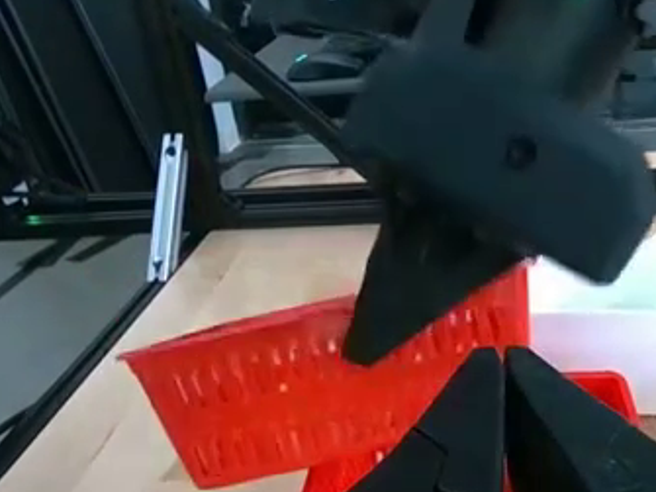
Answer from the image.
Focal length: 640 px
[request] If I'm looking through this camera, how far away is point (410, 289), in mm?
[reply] From the viewpoint of this photo, point (410, 289) is 181 mm away.
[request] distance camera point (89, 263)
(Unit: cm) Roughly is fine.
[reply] From the lens, point (89, 263) is about 272 cm away.
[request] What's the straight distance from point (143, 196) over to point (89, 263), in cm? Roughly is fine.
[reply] Point (89, 263) lies at a distance from point (143, 196) of about 208 cm.
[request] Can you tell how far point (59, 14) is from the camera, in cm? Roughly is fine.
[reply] The camera is separated from point (59, 14) by 269 cm.
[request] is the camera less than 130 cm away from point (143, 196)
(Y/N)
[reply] Y
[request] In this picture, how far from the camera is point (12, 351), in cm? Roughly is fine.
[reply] Point (12, 351) appears at a camera distance of 215 cm.
